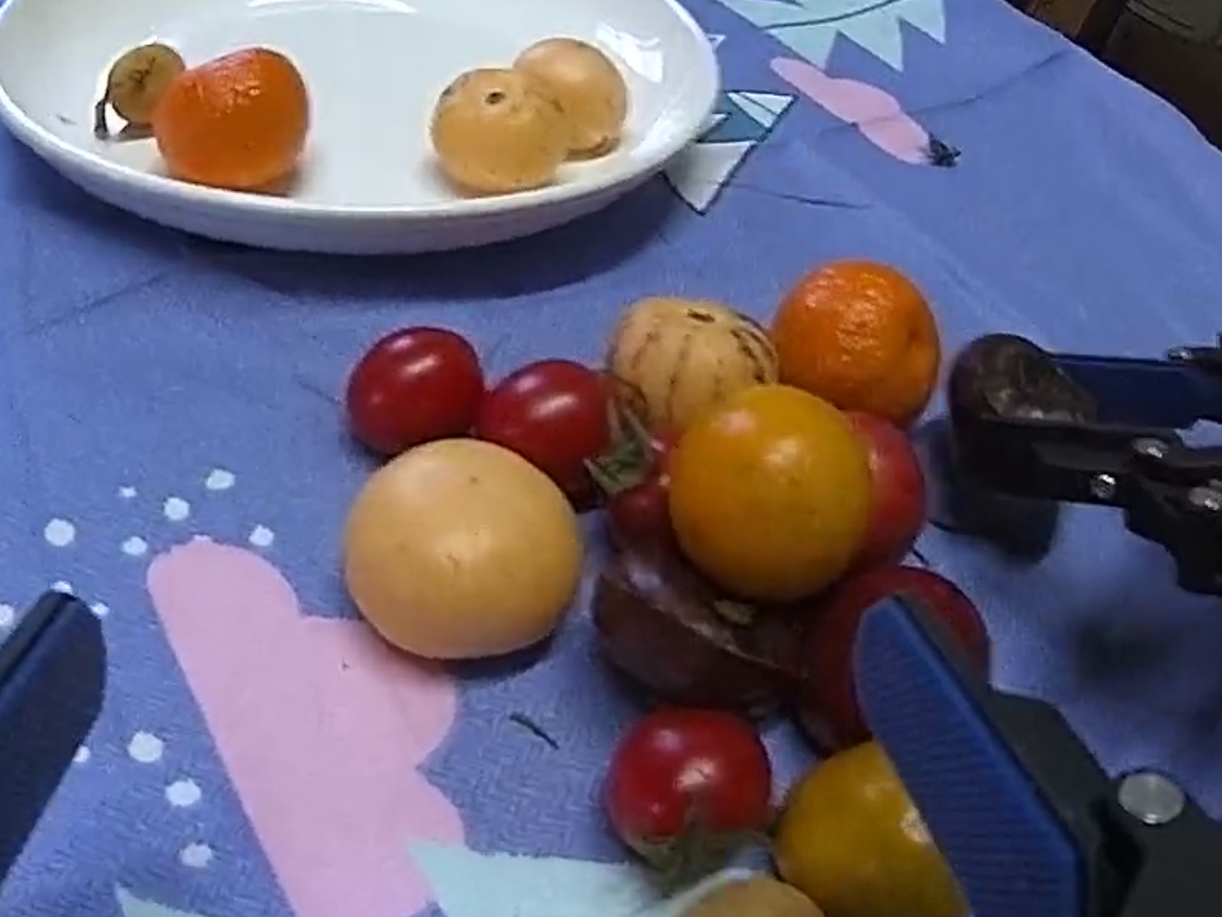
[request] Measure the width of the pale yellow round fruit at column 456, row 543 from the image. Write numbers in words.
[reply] Four centimetres.
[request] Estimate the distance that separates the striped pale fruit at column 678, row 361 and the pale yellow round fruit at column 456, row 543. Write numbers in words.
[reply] Seven centimetres.
